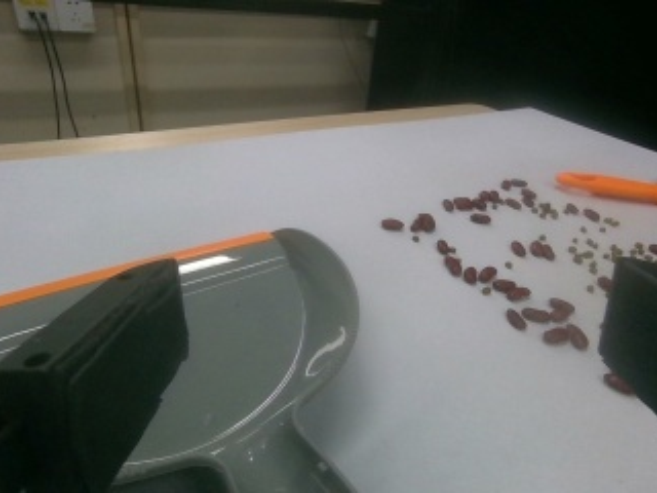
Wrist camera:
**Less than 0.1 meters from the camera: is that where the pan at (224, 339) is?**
no

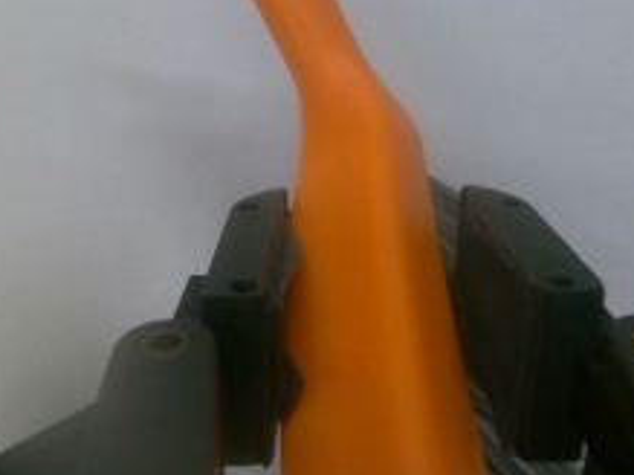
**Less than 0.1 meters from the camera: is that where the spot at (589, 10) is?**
no

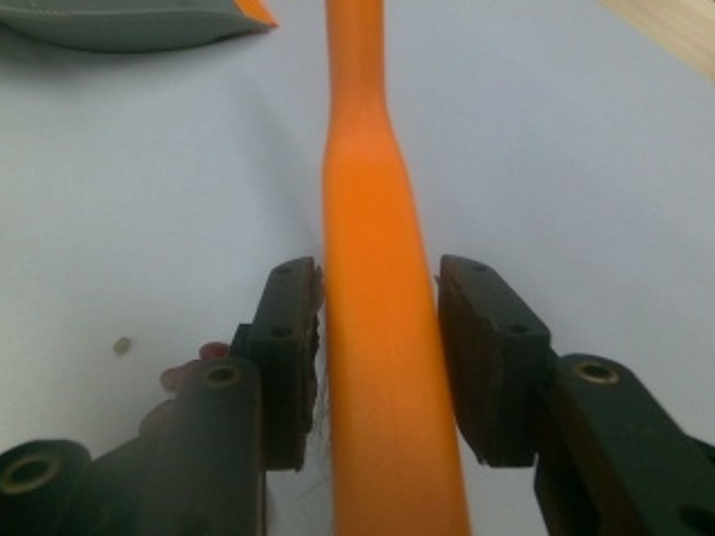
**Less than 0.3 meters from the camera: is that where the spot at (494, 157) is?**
yes

